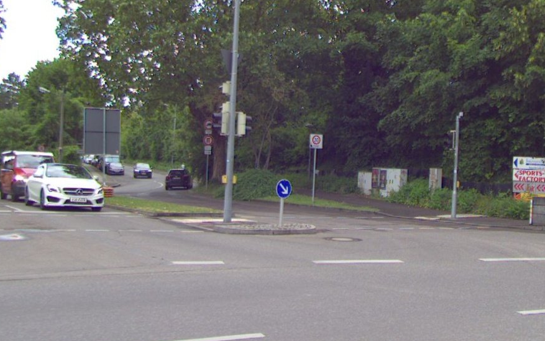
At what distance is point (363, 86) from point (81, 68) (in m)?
15.8

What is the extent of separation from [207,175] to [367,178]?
1163 centimetres

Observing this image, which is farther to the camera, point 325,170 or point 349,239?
point 325,170

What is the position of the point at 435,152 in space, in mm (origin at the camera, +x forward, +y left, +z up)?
(29827, -7999, 843)

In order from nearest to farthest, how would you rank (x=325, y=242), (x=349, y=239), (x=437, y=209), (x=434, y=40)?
(x=325, y=242), (x=349, y=239), (x=437, y=209), (x=434, y=40)

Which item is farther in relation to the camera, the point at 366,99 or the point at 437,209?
the point at 366,99

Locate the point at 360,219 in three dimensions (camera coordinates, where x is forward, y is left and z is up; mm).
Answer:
(17683, -2553, -1374)

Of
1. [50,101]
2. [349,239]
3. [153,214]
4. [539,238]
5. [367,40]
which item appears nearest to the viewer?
[349,239]

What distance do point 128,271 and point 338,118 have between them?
27938 mm

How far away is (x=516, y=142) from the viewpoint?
72.3 feet

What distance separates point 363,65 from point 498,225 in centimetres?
1908

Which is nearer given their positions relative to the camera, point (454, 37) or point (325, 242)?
point (325, 242)

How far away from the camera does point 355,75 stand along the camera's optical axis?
3245 cm

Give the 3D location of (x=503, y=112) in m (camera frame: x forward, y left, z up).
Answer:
(22.25, -8.47, 2.02)

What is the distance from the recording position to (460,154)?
24718 mm

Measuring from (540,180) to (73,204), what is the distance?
51.2 feet

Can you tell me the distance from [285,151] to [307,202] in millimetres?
22145

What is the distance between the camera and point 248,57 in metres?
30.0

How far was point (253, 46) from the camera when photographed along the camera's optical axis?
106 ft

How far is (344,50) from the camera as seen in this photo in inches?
1344

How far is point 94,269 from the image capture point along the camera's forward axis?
788 centimetres

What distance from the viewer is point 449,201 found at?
2027 centimetres

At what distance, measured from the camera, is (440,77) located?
2277 cm
